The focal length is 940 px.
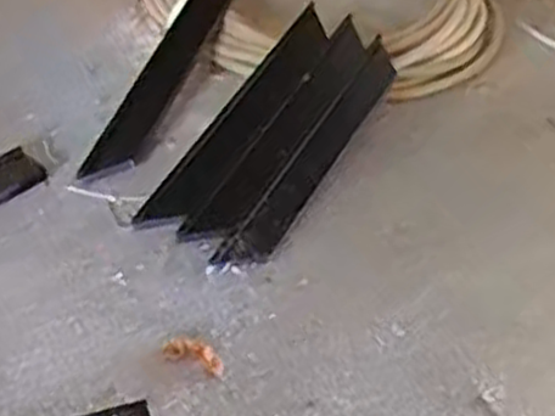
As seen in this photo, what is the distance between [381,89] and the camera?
991 millimetres

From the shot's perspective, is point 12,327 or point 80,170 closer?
point 12,327

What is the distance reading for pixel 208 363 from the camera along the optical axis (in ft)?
2.557

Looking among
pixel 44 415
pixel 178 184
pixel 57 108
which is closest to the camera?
pixel 44 415

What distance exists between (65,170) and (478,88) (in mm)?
477

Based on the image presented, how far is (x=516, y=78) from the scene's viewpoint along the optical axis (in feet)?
3.623

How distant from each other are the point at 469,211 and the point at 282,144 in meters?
0.192

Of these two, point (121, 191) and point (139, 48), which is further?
point (139, 48)

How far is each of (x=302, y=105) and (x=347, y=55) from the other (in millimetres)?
89

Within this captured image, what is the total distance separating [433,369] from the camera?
2.587 ft

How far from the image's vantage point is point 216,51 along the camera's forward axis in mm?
1038

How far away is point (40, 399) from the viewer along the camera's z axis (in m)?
0.741

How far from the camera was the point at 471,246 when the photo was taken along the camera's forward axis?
2.925 ft

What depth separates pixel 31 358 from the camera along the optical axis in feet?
2.512

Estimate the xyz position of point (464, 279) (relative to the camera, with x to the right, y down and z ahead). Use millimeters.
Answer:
(169, 64, 863)

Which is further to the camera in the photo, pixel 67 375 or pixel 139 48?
pixel 139 48

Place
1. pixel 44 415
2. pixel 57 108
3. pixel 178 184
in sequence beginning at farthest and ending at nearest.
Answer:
1. pixel 57 108
2. pixel 178 184
3. pixel 44 415

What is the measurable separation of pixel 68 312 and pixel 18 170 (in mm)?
185

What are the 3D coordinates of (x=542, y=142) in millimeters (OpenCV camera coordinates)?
(280, -69, 1013)

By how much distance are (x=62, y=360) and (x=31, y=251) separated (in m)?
0.132

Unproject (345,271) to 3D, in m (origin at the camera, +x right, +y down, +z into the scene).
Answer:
(0.061, 0.058, 0.855)

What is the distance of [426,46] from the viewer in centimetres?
108.7

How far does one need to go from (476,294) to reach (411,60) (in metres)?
0.323
